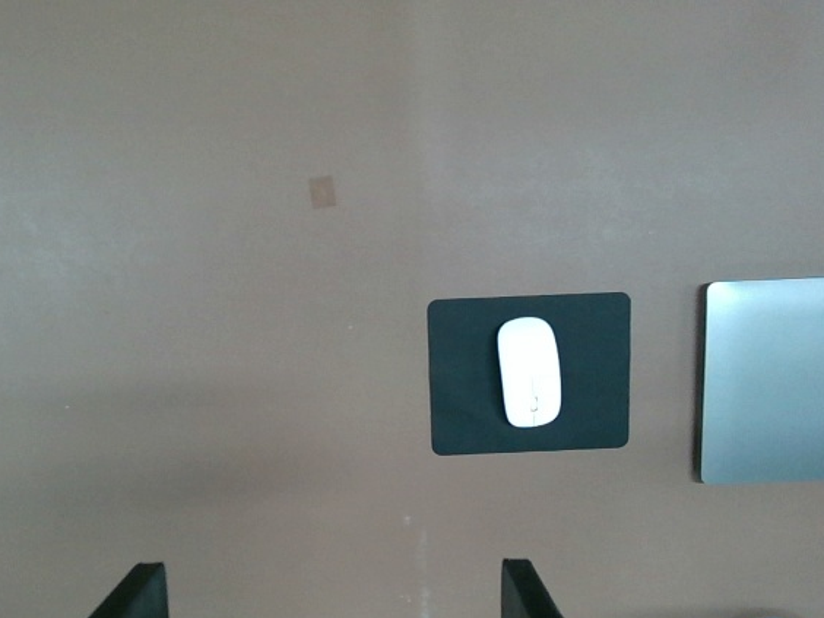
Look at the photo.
- Distance from the end of the fingers to the white mouse, please. (in mm) Roughly is fine.
- around 448 mm
